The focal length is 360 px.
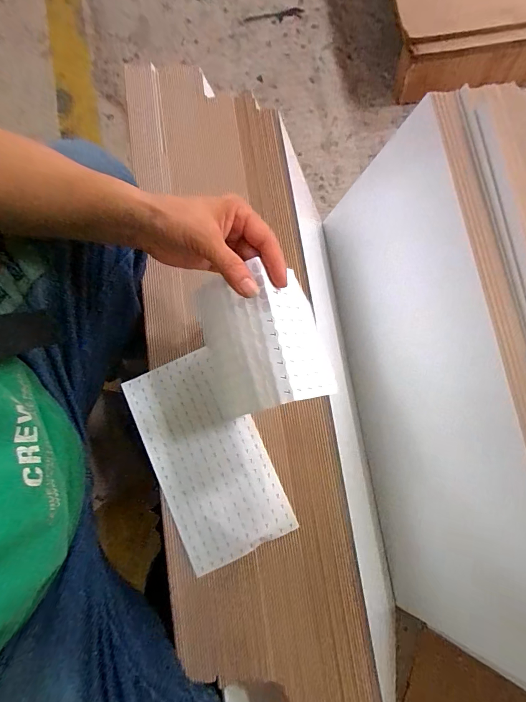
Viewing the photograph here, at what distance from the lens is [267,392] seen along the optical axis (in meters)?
0.291

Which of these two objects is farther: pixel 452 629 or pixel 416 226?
pixel 416 226

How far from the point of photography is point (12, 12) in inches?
41.30

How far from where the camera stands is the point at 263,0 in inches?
41.05

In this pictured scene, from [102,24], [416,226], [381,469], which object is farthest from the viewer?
[102,24]

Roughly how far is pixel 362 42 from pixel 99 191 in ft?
3.243

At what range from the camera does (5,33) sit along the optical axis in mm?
1029

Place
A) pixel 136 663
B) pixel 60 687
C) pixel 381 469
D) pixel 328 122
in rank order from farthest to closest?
pixel 328 122, pixel 381 469, pixel 136 663, pixel 60 687

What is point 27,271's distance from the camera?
378 mm

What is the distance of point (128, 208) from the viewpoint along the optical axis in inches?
11.50

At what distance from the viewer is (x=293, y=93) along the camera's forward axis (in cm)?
91.8

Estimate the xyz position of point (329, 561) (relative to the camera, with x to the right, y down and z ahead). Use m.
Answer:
(0.074, 0.232, 0.388)

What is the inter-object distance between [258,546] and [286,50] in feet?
3.720

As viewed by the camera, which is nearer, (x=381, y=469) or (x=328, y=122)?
(x=381, y=469)

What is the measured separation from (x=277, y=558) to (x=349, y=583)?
83mm

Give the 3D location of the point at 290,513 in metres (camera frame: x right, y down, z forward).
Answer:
(0.031, 0.179, 0.391)

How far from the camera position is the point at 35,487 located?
249 millimetres

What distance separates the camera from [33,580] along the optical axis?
233 mm

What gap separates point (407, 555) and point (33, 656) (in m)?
0.590

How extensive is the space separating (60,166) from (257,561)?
16.92 inches

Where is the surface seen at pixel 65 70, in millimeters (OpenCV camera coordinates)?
(-519, -740, 1003)

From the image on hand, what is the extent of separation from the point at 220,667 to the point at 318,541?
160 mm
